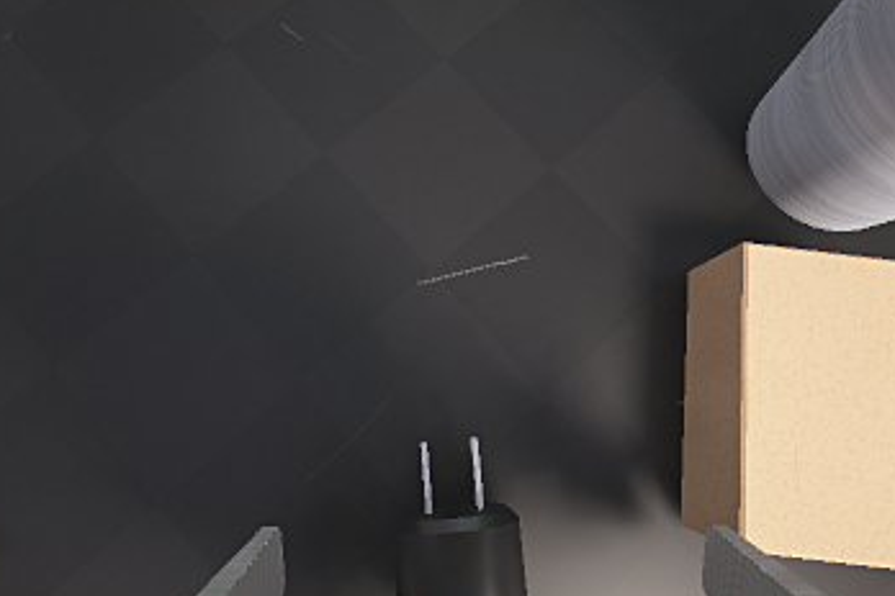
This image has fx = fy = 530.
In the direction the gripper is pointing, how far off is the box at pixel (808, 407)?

0.6 centimeters.

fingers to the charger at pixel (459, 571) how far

1.0 centimeters.

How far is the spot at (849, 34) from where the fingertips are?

14.4 centimeters.

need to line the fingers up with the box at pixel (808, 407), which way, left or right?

Right.

